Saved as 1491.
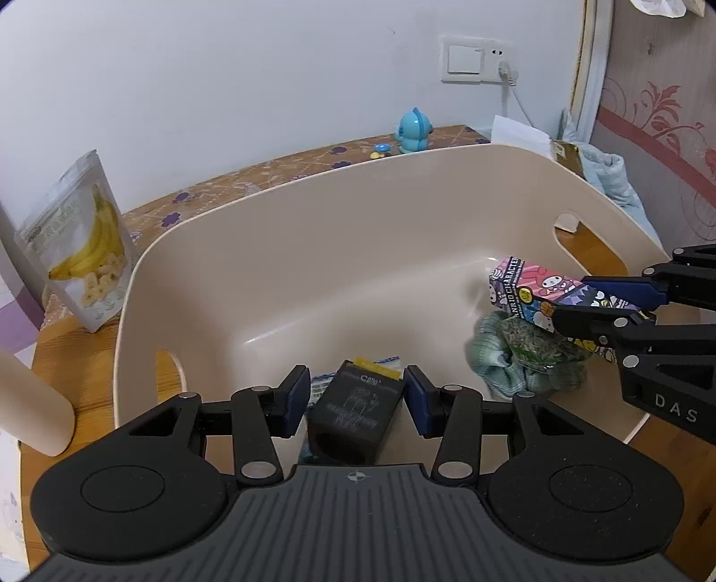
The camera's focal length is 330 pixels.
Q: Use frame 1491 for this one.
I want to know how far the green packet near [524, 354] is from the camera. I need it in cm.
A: About 19.1 cm.
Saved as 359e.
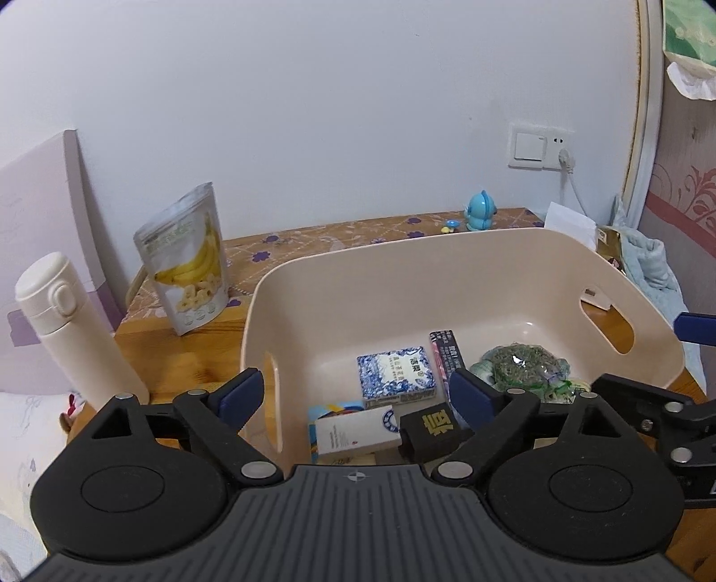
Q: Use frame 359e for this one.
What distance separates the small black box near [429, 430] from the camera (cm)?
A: I'd estimate 22.8 cm.
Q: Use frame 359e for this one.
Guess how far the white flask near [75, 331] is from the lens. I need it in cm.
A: About 19.9 cm from the camera.
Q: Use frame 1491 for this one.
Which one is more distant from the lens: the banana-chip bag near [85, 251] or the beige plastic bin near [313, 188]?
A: The farther one is the banana-chip bag.
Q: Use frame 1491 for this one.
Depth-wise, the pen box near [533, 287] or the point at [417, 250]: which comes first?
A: The pen box near [533, 287].
